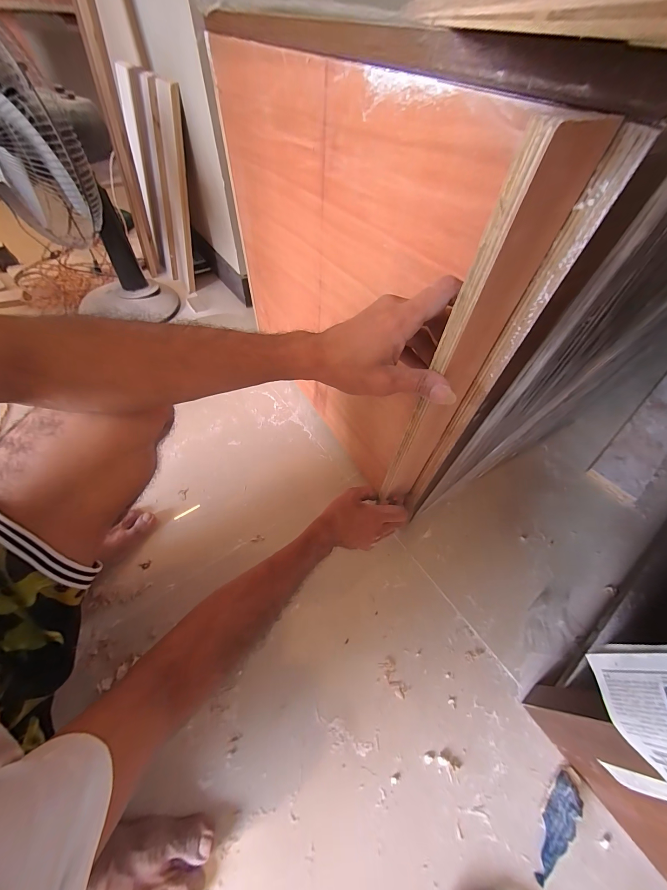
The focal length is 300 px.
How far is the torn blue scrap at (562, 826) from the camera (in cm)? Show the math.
Opposite edges: (574, 778), (538, 885)
Real span ≈ 14.5 cm
Span in the image = √((574 - 538)² + (885 - 778)²) = 113 px
Distance from the camera = focal length · real span / span in the image = 300 · 14.5 / 113 = 38.5 cm
